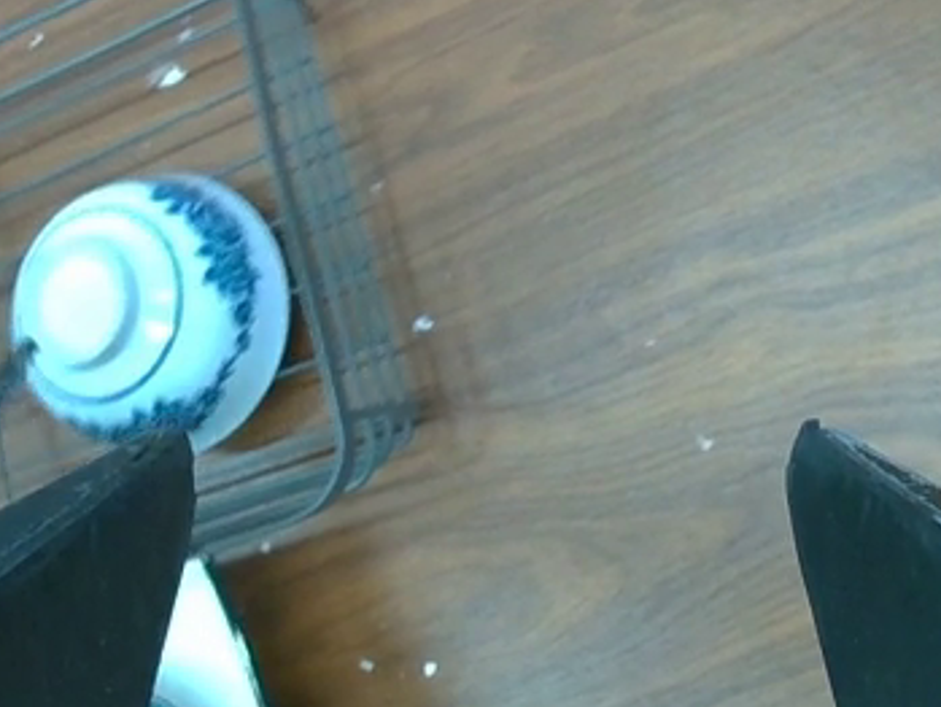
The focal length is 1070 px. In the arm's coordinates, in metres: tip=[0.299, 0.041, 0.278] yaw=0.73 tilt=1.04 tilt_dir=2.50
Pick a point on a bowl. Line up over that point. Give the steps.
Bowl: at (155, 284)
Going straight down, the gripper lands at: (715, 455)
Offset right in the picture ≈ -0.192 m
Offset up in the picture ≈ 0.062 m
Picture right, in the arm's axes = (cos(yaw), sin(yaw)) = (cos(0.73), sin(0.73)) = (0.745, 0.667)
Picture up, in the arm's axes = (-sin(yaw), cos(yaw)) = (-0.667, 0.745)
Move = offset right × picture right + offset up × picture up = -0.192 × (0.745, 0.667) + 0.062 × (-0.667, 0.745) = (-0.184, -0.082) m
Target = tip + move = (0.299, 0.041) + (-0.184, -0.082) = (0.115, -0.041) m
Distance to move = √((-0.184)² + (-0.082)²) = 0.201 m
Lined up already (within 0.02 m)? 0.201 ≥ 0.02, so no
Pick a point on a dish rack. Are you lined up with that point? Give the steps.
Dish rack: at (87, 22)
Going straight down, the gripper lands at: (715, 455)
Offset right in the picture ≈ -0.286 m
Offset up in the picture ≈ 0.202 m
Picture right, in the arm's axes = (cos(yaw), sin(yaw)) = (cos(0.73), sin(0.73)) = (0.745, 0.667)
Picture up, in the arm's axes = (-sin(yaw), cos(yaw)) = (-0.667, 0.745)
Move = offset right × picture right + offset up × picture up = -0.286 × (0.745, 0.667) + 0.202 × (-0.667, 0.745) = (-0.348, -0.040) m
Target = tip + move = (0.299, 0.041) + (-0.348, -0.040) = (-0.049, 0.001) m
Distance to move = √((-0.348)² + (-0.040)²) = 0.350 m
Lined up (within 0.02 m)? 0.350 ≥ 0.02, so no
